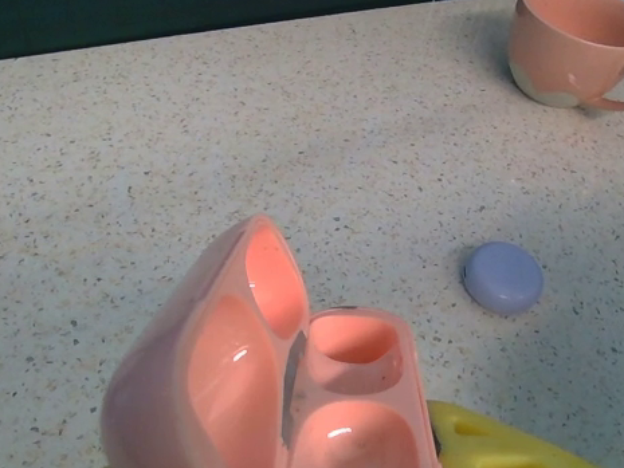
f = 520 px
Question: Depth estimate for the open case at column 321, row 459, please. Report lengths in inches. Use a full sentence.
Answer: The open case at column 321, row 459 sits 2.7 in from the camera.

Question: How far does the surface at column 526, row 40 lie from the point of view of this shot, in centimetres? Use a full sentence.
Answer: In this image, the depth of the surface at column 526, row 40 is roughly 43.6 cm.

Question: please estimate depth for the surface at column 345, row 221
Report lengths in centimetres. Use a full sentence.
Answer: In camera coordinates, the surface at column 345, row 221 has a depth of 35.4 cm.

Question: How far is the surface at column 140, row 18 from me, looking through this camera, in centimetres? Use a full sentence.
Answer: From the lens, the surface at column 140, row 18 is about 46.7 cm away.

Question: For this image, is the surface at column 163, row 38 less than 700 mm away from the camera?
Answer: Yes

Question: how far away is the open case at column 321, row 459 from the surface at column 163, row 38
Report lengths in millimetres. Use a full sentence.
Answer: The straight-line distance between the surface at column 163, row 38 and the open case at column 321, row 459 is 478 mm.

